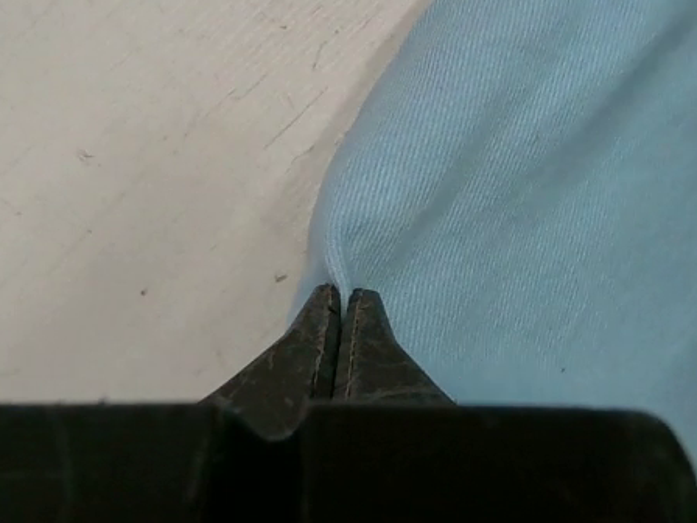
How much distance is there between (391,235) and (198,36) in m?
0.107

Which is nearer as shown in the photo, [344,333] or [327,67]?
[344,333]

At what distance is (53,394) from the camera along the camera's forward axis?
0.213 meters

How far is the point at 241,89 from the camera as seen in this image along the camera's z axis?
0.211 m

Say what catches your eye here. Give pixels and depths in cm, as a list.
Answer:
- cloth (633, 168): 18.6 cm

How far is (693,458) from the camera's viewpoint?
0.618ft

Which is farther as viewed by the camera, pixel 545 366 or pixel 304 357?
pixel 545 366

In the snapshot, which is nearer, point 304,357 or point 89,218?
point 304,357

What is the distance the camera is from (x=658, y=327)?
0.615ft

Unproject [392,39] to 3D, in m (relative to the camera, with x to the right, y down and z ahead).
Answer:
(0.015, -0.077, 0.207)

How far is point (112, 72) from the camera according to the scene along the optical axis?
21.5 cm

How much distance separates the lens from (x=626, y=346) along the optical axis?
187 mm

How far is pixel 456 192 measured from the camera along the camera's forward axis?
0.174 m

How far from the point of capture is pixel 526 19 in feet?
0.562

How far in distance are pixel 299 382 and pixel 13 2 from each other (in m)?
0.205

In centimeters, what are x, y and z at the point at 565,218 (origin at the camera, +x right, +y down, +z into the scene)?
(6.7, -1.3, 18.5)

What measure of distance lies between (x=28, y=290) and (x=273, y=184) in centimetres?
9.2
